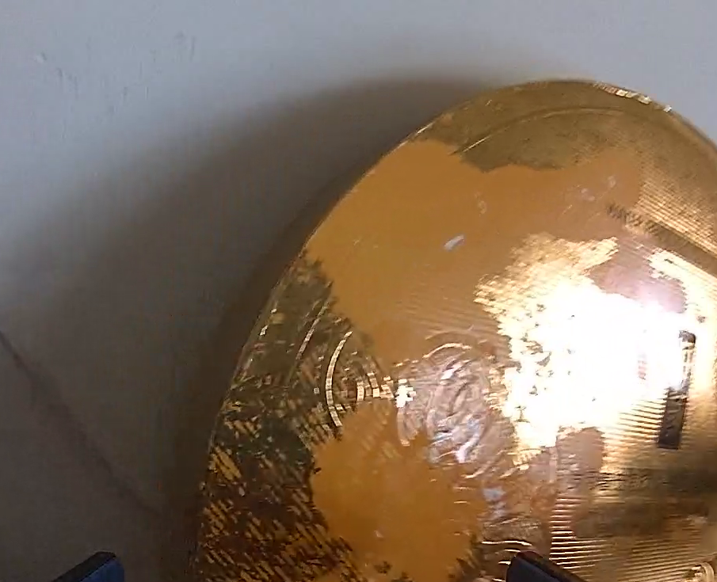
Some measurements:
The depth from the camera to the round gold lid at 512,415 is 17.9 centimetres.
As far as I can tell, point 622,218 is 20.6 centimetres from the camera.
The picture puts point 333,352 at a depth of 15.5 centimetres.
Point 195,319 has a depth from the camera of 22.6 centimetres.
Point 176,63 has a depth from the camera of 19.5 centimetres.
